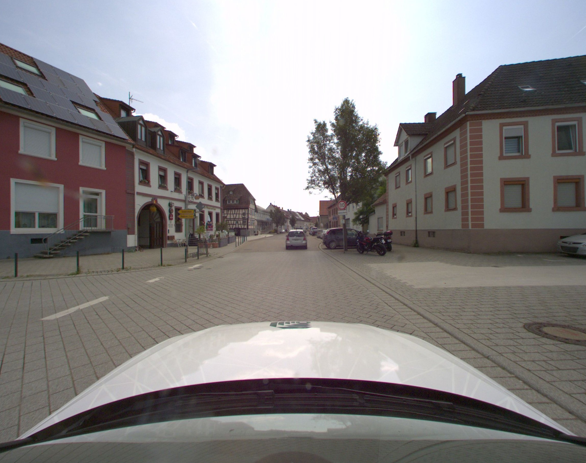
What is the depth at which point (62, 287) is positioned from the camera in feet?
22.5

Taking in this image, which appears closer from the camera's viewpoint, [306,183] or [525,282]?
[525,282]

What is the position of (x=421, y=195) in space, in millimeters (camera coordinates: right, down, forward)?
(9358, -2580, 18418)

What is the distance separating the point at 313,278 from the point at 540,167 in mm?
13303

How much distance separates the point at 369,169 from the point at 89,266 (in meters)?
16.2

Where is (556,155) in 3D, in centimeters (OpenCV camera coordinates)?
(1286, -365, 1243)

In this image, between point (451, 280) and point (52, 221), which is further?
point (52, 221)

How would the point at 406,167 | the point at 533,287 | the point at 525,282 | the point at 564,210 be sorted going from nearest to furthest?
1. the point at 533,287
2. the point at 525,282
3. the point at 564,210
4. the point at 406,167

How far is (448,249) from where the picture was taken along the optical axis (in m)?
15.1

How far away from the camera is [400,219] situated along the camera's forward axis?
2237cm

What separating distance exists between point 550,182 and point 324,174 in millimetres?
11340

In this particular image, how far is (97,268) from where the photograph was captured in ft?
33.4

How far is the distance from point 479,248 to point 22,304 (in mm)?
17208

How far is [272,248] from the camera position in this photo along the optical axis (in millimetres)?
21691

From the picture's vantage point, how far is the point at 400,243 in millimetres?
22356

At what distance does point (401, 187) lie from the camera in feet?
72.3

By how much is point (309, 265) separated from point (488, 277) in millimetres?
6028

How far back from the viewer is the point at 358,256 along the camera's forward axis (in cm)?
1352

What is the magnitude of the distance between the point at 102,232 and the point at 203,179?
592 inches

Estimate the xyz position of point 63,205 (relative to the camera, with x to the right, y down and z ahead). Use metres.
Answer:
(-13.55, -1.51, 14.28)

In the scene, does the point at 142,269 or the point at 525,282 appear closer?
the point at 525,282

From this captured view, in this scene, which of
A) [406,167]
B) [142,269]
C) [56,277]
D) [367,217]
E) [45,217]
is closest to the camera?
[56,277]

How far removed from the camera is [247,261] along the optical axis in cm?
1288
